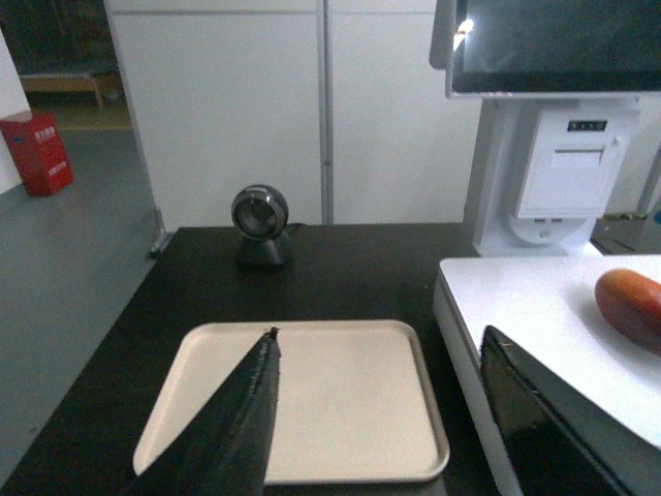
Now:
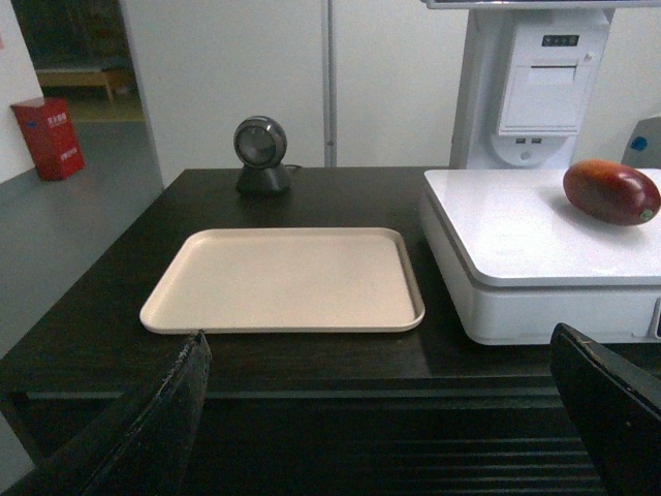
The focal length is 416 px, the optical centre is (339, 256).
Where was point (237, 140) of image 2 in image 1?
[235, 211]
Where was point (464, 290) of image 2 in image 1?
[495, 444]
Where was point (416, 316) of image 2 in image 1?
[440, 459]
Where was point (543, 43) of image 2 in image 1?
[569, 129]
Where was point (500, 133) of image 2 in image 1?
[519, 216]
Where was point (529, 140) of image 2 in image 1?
[549, 220]
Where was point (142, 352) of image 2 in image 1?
out of view
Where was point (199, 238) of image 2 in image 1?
[197, 335]
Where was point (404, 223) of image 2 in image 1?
[417, 309]
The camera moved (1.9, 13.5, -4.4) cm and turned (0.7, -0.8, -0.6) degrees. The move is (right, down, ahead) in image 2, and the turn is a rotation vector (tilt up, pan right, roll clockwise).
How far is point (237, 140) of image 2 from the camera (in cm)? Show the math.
In image 1: (235, 211)
Lens distortion: small
Without the rotation = (235, 211) rotated by (-0.7, 0.8, 0.6) degrees = (242, 215)
Parallax in y = 215 − 140 = 75 px
Pixels from centre = 215 − 256 = -41 px
Depth = (focal length × move down − pixels from centre × move ahead) ÷ parallax = (416 × 13.5 − (-41) × (-4.4)) ÷ 75 = (5616 − 180.4) ÷ 75 = 5435.6 ÷ 75 = 72.5 cm
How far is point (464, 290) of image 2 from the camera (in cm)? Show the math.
In image 1: (495, 444)
Lens distortion: small
Without the rotation = (495, 444) rotated by (-0.7, 0.8, 0.6) degrees = (501, 453)
Parallax in y = 453 − 290 = 163 px
Pixels from centre = 453 − 256 = 197 px
Depth = (focal length × move down − pixels from centre × move ahead) ÷ parallax = (416 × 13.5 − 197 × (-4.4)) ÷ 163 = (5616 − (-866.8)) ÷ 163 = 6482.8 ÷ 163 = 39.8 cm
